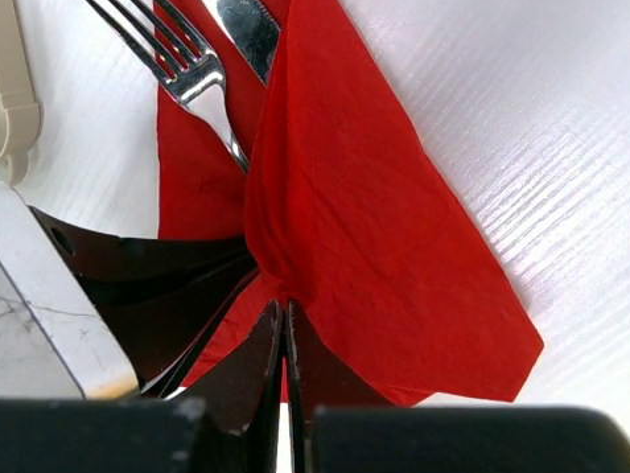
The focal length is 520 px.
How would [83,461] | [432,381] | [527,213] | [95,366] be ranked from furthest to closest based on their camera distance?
1. [432,381]
2. [527,213]
3. [95,366]
4. [83,461]

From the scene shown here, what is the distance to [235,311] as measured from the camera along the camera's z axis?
0.229 meters

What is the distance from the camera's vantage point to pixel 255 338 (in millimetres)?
111

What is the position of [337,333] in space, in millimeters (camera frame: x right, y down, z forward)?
(9, 41, 217)

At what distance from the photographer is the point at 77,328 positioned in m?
0.074

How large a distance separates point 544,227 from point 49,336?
18.0cm

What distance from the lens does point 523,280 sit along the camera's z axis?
0.208 metres

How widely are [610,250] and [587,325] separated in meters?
0.033

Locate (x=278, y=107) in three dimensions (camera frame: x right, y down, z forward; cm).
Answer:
(-1.4, -4.7, 19.2)

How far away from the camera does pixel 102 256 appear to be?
142 millimetres

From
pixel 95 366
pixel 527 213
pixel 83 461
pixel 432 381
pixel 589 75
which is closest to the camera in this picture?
pixel 83 461

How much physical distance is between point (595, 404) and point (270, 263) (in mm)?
150

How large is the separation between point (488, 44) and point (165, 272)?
0.436 feet

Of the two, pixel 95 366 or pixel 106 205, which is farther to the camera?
pixel 106 205

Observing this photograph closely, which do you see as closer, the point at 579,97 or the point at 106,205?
the point at 579,97

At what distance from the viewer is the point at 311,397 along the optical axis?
0.080m

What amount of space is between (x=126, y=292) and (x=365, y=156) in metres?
0.101

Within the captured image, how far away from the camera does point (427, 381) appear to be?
0.717 feet

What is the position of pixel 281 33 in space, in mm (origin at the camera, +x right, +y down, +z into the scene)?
(-12, -74, 190)

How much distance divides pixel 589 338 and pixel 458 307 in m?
0.055

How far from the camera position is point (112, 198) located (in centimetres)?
23.5

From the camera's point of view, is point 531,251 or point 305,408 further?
point 531,251

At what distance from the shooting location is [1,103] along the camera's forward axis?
20.6 cm
